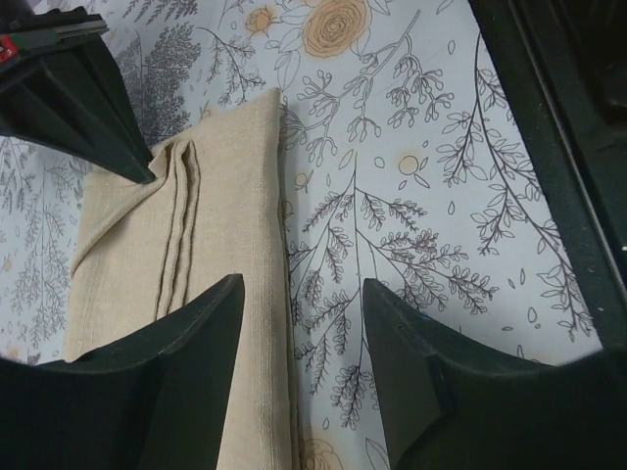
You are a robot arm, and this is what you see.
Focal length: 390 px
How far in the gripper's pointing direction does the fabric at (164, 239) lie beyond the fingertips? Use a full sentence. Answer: Along the gripper's pointing direction, the fabric at (164, 239) lies ahead of the fingertips by 5.9 centimetres.
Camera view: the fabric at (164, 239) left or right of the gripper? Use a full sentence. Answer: From the hand's current position, the fabric at (164, 239) is to the left.
